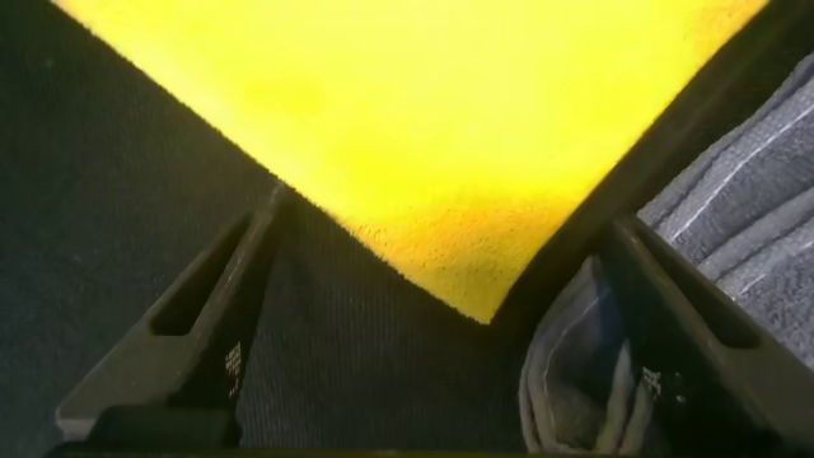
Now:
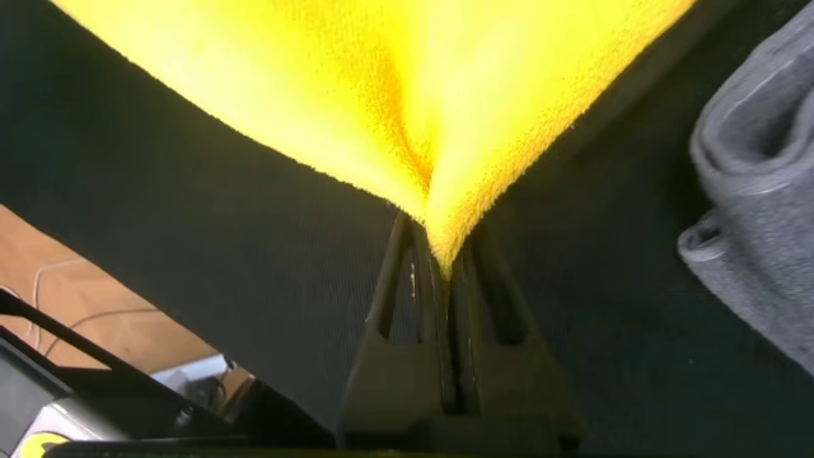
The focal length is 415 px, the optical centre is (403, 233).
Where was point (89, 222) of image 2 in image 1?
out of view
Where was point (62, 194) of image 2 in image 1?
out of view
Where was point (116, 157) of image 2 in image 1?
out of view
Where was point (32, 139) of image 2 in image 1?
out of view
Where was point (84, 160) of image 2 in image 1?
out of view
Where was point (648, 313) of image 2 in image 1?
out of view
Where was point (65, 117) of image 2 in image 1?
out of view
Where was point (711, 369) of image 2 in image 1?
out of view
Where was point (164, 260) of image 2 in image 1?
out of view
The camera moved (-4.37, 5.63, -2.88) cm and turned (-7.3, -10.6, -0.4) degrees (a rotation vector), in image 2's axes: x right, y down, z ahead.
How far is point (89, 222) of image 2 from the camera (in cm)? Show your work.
Same point in image 1: out of view, so can't triangulate
Depth: about 24.1 cm
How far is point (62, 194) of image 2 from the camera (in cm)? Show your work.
Same point in image 1: out of view, so can't triangulate
Depth: about 23.9 cm
